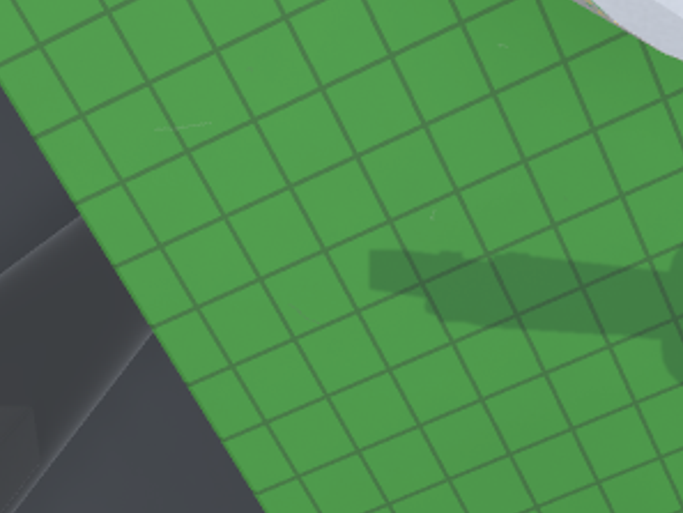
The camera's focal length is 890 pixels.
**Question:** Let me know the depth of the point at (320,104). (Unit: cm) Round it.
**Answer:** 21 cm

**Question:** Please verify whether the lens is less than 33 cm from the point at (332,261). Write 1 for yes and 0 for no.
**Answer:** 1

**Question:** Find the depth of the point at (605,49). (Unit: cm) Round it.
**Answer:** 20 cm

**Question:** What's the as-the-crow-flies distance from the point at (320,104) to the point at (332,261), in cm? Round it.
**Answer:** 4 cm

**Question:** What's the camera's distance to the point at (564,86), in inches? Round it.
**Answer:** 8 in

